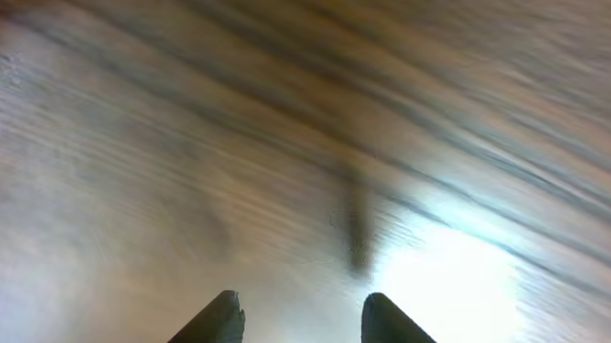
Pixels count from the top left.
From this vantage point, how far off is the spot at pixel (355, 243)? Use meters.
Looks like 0.103 meters.

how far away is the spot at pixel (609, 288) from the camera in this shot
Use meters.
That's 0.103 meters.

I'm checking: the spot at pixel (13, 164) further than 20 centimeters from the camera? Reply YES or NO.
NO

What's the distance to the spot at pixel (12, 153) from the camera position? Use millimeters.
100 millimeters.

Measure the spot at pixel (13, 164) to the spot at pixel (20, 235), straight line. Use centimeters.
Close to 2.6 centimeters.

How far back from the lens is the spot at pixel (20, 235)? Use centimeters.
Looks like 11.2 centimeters.

